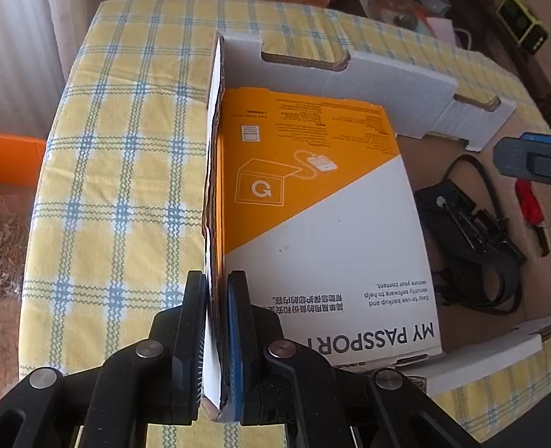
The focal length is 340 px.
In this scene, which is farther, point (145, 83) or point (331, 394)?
point (145, 83)

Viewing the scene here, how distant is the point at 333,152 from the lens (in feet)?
0.564

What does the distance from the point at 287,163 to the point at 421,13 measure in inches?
33.06

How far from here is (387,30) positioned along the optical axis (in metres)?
0.333

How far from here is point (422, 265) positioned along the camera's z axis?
0.159 meters

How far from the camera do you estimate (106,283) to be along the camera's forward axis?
161 mm

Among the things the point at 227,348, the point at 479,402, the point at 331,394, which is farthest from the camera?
the point at 479,402

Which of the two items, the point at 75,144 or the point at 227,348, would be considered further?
the point at 75,144

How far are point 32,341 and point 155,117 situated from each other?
0.514 ft

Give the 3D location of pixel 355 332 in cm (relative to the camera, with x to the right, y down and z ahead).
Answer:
(3.4, 4.5, 13.6)

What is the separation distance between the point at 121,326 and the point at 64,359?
3.6 cm

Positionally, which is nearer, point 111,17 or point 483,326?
point 483,326

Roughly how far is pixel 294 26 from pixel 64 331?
30.6 cm

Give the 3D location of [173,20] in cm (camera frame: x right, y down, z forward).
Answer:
(-8.4, -17.7, 25.3)

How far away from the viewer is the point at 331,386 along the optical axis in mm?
72

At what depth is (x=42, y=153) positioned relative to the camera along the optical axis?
0.248 m

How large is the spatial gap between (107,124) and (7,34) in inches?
8.07

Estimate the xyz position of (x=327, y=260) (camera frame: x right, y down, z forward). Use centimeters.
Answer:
(2.3, 1.6, 14.6)

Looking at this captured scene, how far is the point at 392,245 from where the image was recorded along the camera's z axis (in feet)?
0.521

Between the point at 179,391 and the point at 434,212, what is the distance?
19.8 centimetres

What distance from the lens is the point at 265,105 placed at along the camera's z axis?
0.174m

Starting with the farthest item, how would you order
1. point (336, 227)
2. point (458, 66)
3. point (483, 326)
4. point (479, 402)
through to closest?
1. point (458, 66)
2. point (483, 326)
3. point (479, 402)
4. point (336, 227)

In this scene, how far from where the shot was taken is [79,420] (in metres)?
0.061
